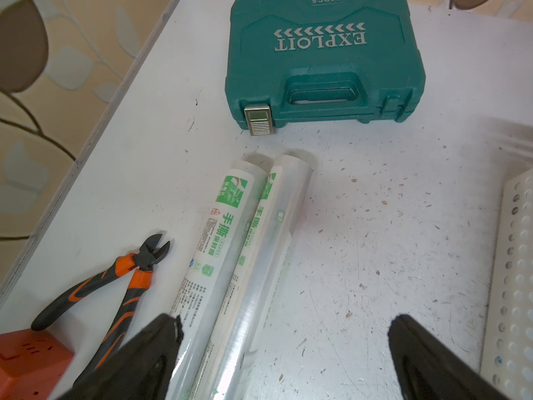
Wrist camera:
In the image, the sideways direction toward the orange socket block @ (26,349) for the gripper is left.
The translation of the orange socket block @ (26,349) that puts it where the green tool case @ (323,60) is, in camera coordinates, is 12.2 inches to the right, 11.9 inches up and 2.1 inches forward.
